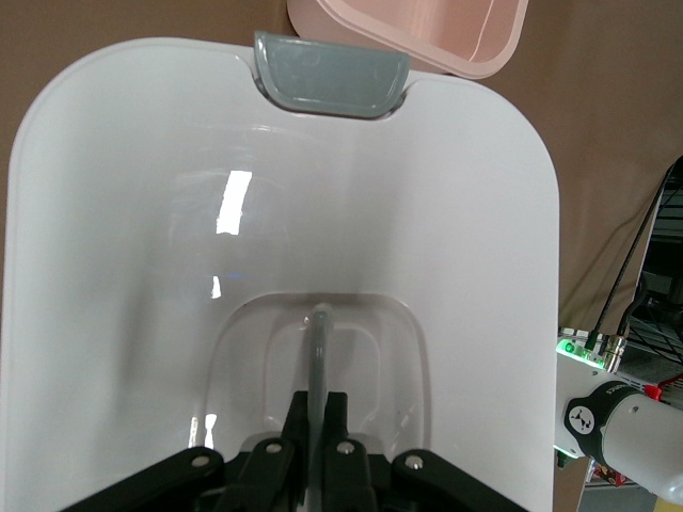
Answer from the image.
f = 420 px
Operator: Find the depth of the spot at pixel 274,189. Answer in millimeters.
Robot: 178 millimeters
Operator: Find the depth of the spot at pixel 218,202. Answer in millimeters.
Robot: 175 millimeters
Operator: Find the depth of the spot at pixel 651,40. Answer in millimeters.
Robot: 691 millimeters
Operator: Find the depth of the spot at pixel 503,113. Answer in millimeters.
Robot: 181 millimeters
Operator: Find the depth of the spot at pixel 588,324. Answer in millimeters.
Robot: 726 millimeters
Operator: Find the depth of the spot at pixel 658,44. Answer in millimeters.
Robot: 700 millimeters
